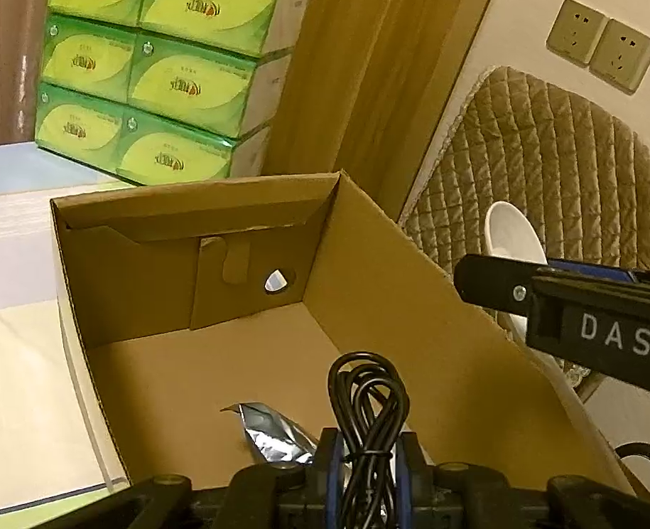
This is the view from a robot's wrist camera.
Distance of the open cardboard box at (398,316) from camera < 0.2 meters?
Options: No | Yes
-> No
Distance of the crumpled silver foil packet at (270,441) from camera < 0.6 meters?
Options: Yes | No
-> Yes
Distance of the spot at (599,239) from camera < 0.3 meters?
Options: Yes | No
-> No
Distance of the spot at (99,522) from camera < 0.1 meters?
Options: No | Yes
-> Yes
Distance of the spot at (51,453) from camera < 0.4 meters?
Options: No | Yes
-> Yes
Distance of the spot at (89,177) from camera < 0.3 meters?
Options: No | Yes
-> No
